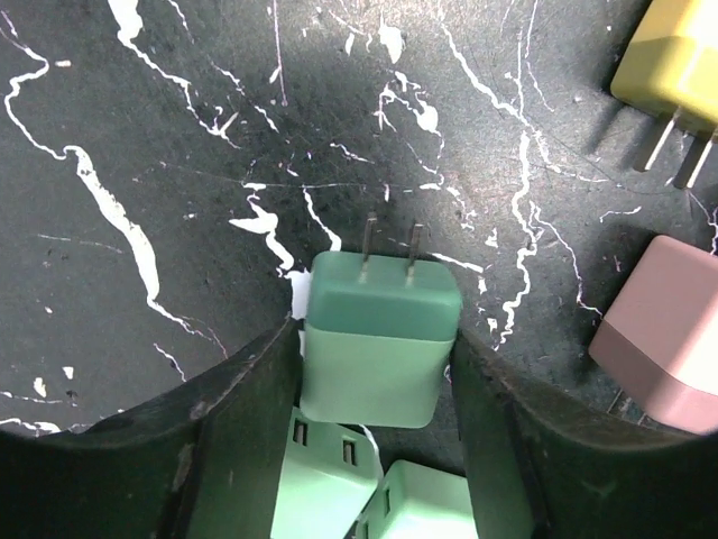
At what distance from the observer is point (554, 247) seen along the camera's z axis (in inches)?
5.93

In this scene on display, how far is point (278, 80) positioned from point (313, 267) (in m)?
0.051

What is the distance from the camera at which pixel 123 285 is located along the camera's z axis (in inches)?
5.94

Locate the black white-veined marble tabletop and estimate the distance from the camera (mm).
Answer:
(114, 147), 136 mm

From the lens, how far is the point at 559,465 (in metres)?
0.062

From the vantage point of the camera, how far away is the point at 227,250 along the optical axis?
14.8cm

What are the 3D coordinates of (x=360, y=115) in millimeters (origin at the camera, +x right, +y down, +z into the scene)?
(1, -43, 135)

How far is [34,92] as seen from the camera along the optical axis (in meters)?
0.130

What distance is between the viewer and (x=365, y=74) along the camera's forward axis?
0.131 meters

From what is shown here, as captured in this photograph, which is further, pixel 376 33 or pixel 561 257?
pixel 561 257

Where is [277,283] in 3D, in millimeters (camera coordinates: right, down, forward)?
(-25, 4, 152)

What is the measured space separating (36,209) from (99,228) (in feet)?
0.057

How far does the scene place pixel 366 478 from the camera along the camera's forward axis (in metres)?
0.153

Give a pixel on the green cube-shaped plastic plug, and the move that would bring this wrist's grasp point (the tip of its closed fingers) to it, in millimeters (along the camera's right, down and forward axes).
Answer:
(377, 338), offset (1, 0, -18)

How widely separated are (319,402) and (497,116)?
97mm

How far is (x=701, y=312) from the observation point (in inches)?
4.76

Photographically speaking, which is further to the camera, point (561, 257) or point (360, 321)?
point (561, 257)

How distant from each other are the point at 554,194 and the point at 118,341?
0.144 meters

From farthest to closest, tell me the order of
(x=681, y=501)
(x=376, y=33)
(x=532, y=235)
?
(x=532, y=235)
(x=376, y=33)
(x=681, y=501)
